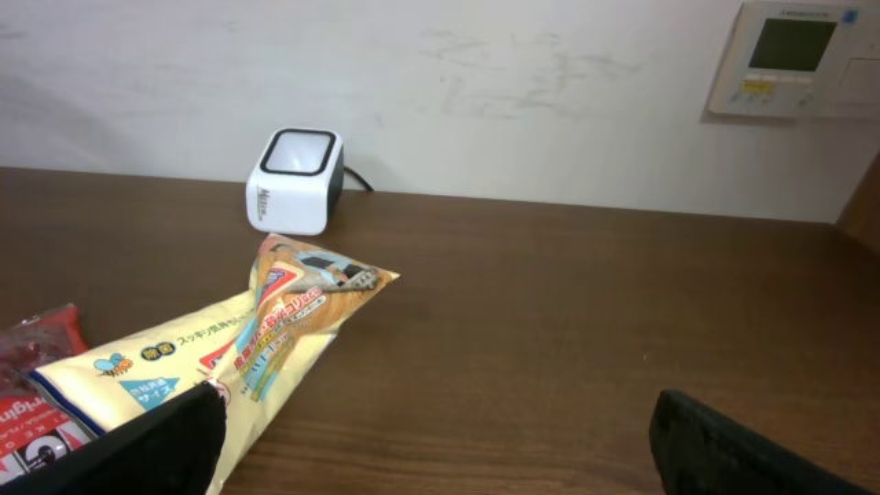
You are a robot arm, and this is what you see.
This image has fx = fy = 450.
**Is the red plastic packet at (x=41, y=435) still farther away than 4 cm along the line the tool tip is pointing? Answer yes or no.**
yes

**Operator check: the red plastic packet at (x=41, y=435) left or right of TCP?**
Left, that's it.

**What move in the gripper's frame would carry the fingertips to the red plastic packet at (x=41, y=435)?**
Shift 21.3 cm to the left, 12.0 cm down and 10.1 cm forward.

